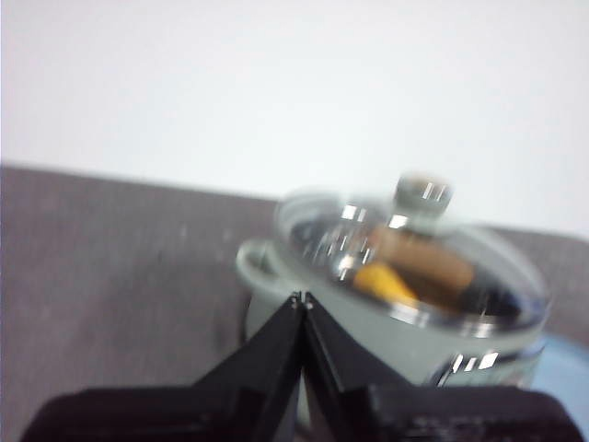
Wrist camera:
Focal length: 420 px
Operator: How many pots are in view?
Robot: There is one pot in view.
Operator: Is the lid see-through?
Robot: Yes, the lid is see-through.
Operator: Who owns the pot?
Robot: Can't tell from the photo.
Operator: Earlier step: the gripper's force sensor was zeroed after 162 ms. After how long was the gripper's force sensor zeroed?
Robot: It was zeroed after 162 ms.
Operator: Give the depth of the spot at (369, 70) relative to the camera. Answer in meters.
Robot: Approximately 0.795 m.
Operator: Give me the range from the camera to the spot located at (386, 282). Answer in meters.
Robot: 0.394 m or so.
